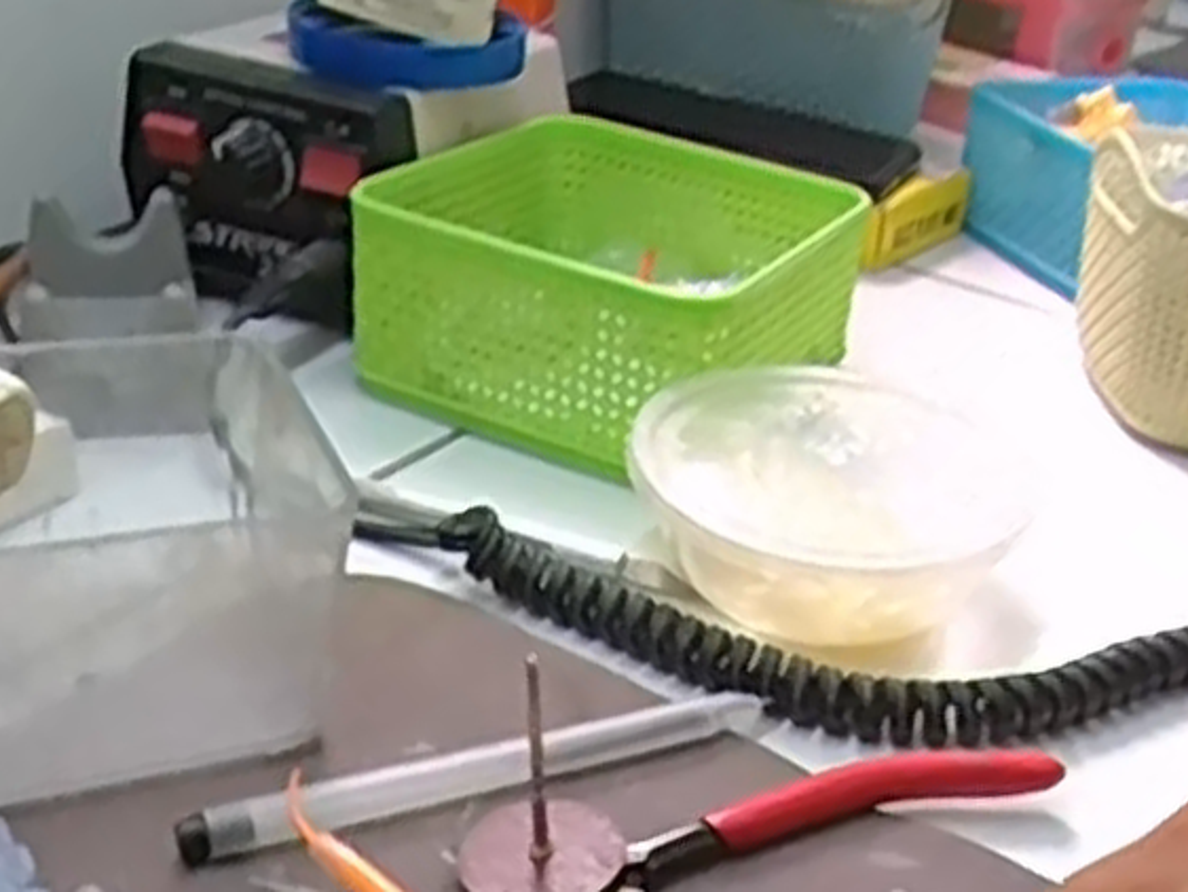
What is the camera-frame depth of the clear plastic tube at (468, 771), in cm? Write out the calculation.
Opposite edges: (177, 845), (758, 698)
Actual size across the view ≈ 12.6 cm
Size in the image = √((758 - 177)² + (845 - 698)²) = 599 px
Focal length ≈ 1530 px
Depth = focal length × actual size / size in the image = 1530 × 12.6 / 599 = 32.2 cm
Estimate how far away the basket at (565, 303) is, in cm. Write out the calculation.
Opposite edges: (351, 229), (844, 355)
Actual size across the view ≈ 16.7 cm
Size in the image = √((844 - 351)² + (355 - 229)²) = 509 px
Depth = focal length × actual size / size in the image = 1530 × 16.7 / 509 = 50.2 cm
